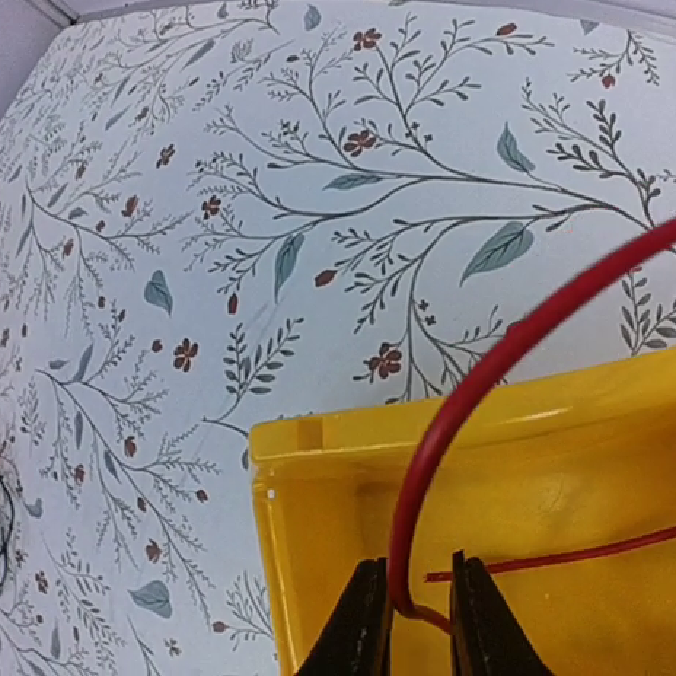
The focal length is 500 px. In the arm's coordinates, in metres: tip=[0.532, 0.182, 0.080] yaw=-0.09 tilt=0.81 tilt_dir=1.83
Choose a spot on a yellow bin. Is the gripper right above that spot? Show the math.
Yellow bin: at (615, 450)
Spot straight below the gripper: (485, 537)
Error right in the image ≈ 0.044 m
Error up in the image ≈ 0.026 m
Image right, in the arm's axes = (cos(yaw), sin(yaw)) = (cos(-0.09), sin(-0.09)) = (0.996, -0.090)
Image up, in the arm's axes = (-sin(yaw), cos(yaw)) = (0.090, 0.996)
Move = error right · image right + error up · image up = 0.044 · (0.996, -0.090) + 0.026 · (0.090, 0.996) = (0.046, 0.022) m
New position = tip + move = (0.532, 0.182) + (0.046, 0.022) = (0.578, 0.204) m
Length of the move = √(0.046² + 0.022²) = 0.051 m
Lined up (within 0.02 m)? 0.051 ≥ 0.02, so no
